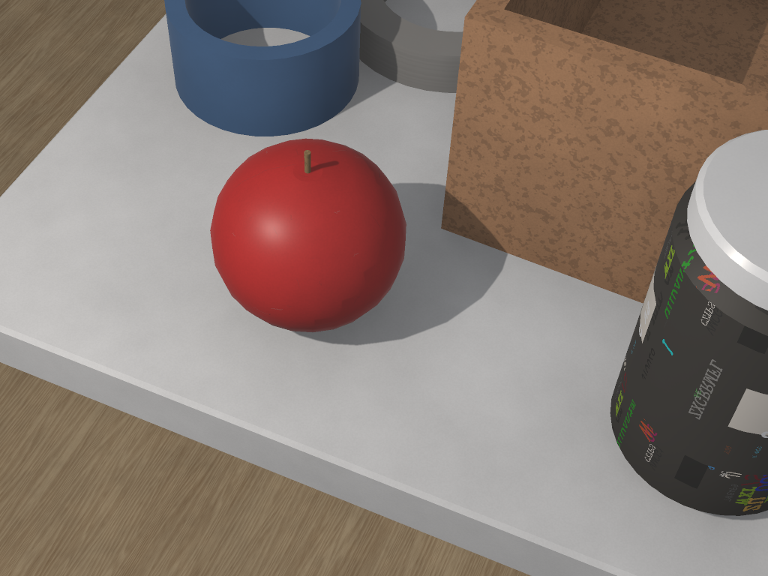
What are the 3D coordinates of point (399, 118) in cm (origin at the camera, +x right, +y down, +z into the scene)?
(0.8, -8.6, 57.6)

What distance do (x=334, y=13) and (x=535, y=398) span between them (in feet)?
0.770

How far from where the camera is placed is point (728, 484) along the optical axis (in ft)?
1.365

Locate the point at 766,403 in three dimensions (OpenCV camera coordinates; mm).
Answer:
(126, 38, 375)

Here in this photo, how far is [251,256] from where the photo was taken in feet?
1.445

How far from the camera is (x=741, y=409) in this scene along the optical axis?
0.382 meters

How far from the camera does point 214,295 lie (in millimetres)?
499

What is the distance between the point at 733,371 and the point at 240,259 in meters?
0.188

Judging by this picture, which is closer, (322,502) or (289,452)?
(289,452)

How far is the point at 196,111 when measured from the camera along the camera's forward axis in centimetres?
56.9

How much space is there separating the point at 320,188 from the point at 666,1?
11.76 inches

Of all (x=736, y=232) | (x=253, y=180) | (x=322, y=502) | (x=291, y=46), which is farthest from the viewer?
(x=322, y=502)

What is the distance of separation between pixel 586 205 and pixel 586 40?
0.077 metres

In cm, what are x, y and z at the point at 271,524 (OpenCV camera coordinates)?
(-13.9, 29.1, 140.2)

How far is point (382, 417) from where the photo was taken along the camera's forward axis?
1.516 ft

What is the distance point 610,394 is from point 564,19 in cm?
19.7

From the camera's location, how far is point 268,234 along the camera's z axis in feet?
1.431

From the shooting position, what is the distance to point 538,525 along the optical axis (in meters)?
0.434

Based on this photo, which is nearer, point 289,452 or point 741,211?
point 741,211

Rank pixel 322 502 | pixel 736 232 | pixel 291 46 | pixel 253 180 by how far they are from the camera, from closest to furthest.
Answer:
1. pixel 736 232
2. pixel 253 180
3. pixel 291 46
4. pixel 322 502

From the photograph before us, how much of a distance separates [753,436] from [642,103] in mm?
129

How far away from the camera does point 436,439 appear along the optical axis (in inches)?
17.98
